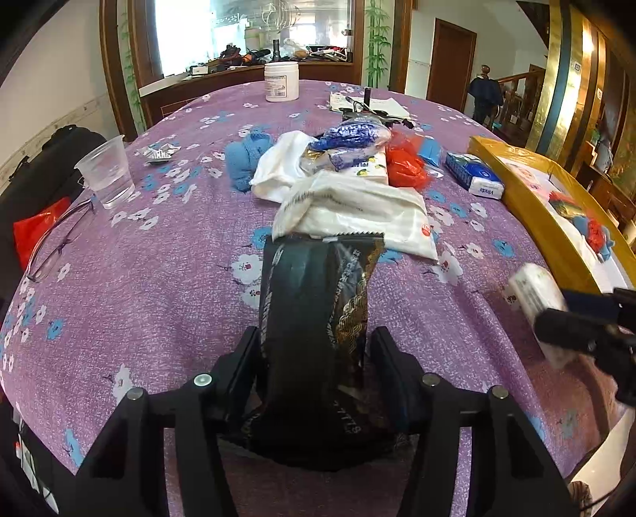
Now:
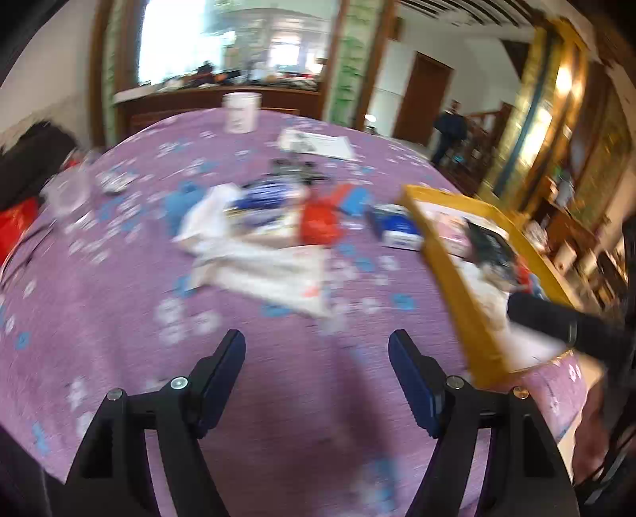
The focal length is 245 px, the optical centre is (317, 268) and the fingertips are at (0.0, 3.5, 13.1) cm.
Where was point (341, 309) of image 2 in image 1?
[450, 254]
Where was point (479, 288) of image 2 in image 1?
[571, 236]
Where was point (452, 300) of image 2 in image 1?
[546, 247]
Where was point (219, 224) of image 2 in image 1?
[298, 168]
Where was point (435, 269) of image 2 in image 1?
[522, 217]
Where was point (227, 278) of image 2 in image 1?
[324, 218]
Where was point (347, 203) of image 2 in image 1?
[424, 152]
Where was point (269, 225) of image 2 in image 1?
[357, 166]
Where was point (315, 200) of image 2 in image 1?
[397, 144]
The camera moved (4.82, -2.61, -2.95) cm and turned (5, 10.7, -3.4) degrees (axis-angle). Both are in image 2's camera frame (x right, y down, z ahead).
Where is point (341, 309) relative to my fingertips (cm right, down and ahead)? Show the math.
Match in image 1: (450, 254)
Lens distortion: too large to triangulate
Depth by eye ≈ 21.3 cm
Right of the camera = (x - centre x) · depth / focal length = (341 - 317) · 21.3 / 245 = 2.1 cm
Down from the camera = (y - centre y) · depth / focal length = (309 - 268) · 21.3 / 245 = 3.6 cm
From the fingertips = (right, down, depth) - fingertips = (2.1, 3.6, 21.3) - (0.0, 3.5, 13.1) = (2.1, 0.1, 8.2) cm
Would the fingertips close on that exact spot? no
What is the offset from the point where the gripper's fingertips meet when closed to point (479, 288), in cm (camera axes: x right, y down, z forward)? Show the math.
Match in image 1: (571, 236)
Lens distortion: too large to triangulate
Depth by eye ≈ 22.9 cm
Right of the camera ≈ 18.1 cm
Down from the camera ≈ 2.3 cm
From the fingertips = (right, down, depth) - fingertips = (18.1, 2.3, 22.9) - (0.0, 3.5, 13.1) = (18.1, -1.2, 9.8) cm
Would the fingertips close on that exact spot? no
